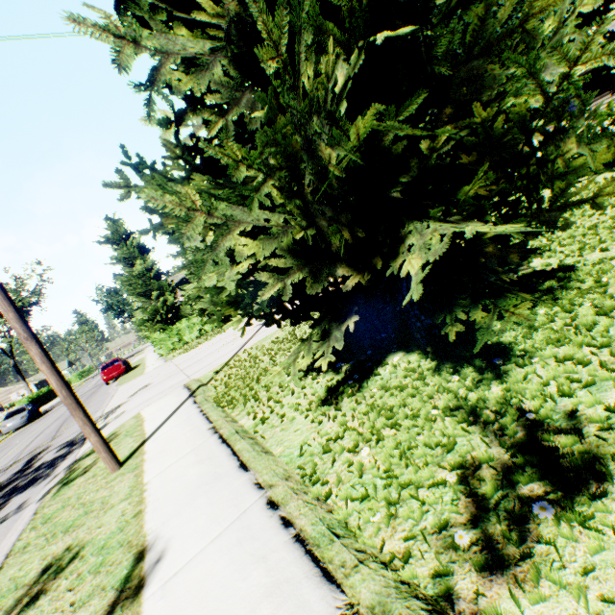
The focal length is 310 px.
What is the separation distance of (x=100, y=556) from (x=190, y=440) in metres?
1.91

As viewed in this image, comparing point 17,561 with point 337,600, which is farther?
point 17,561

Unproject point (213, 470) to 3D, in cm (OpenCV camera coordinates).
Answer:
(-116, 202, 382)

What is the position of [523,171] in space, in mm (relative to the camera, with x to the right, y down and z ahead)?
(2018, -1272, 2877)

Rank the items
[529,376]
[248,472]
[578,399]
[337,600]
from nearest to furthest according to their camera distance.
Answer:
[337,600] → [578,399] → [529,376] → [248,472]

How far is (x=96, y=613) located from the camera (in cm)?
254

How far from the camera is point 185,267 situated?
862 inches

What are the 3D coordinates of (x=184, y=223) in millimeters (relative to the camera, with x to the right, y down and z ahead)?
(-841, -577, 2111)

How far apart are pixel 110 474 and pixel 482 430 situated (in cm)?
600

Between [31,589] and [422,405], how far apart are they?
461 cm

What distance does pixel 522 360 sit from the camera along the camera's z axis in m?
2.99

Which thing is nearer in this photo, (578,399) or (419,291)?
(419,291)

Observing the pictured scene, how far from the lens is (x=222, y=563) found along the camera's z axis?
7.89 feet

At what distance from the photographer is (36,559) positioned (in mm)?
3838

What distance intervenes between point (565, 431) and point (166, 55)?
13.4 ft

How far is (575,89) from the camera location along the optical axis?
66.9 inches

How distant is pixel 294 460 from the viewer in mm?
3379

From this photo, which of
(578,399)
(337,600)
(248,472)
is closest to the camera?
(337,600)

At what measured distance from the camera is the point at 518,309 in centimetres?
199

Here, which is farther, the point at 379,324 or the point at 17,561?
the point at 379,324

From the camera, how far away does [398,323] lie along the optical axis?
5863 mm

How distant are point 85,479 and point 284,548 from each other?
5.48 metres

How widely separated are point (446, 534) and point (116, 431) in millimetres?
8696
